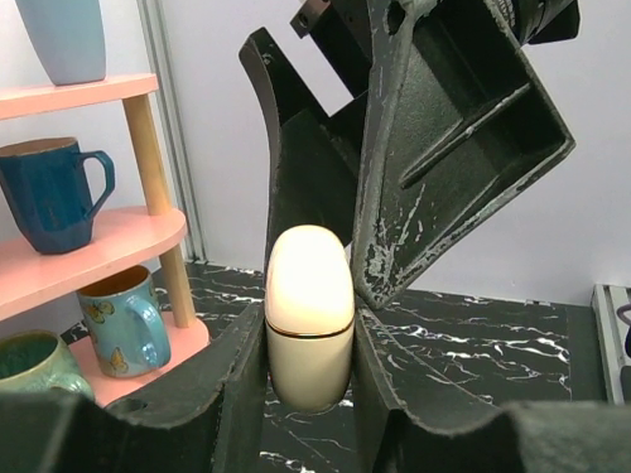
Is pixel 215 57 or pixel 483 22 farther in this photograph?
pixel 215 57

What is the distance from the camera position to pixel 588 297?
75.6cm

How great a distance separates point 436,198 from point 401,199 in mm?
12

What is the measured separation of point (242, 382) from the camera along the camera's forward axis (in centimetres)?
8.7

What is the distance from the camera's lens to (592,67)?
646 mm

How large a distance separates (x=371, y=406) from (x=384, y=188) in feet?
0.224

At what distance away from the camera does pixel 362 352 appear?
4.18 inches

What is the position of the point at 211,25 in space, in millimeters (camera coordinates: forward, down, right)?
(827, -350, -173)

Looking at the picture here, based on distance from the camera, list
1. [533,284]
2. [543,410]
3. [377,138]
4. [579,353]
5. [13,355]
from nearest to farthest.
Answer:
[543,410] < [377,138] < [13,355] < [579,353] < [533,284]

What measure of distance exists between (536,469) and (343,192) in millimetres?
199

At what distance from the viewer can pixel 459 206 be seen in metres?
0.149

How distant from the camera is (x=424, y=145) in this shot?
145 mm

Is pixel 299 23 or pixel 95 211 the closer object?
pixel 299 23

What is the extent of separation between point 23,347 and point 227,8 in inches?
23.21

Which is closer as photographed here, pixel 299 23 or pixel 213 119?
pixel 299 23

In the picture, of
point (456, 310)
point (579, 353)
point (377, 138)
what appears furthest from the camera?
point (456, 310)

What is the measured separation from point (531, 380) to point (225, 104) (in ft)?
2.137

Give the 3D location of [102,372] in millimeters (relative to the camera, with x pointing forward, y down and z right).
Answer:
(591, 166, -260)

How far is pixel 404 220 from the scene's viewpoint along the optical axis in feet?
0.461

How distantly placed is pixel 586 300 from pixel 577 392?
0.263 meters

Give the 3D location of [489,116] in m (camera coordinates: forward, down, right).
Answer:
(0.147, -0.035, 0.051)

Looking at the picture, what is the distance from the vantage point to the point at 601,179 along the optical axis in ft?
2.266

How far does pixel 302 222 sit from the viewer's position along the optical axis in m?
0.216
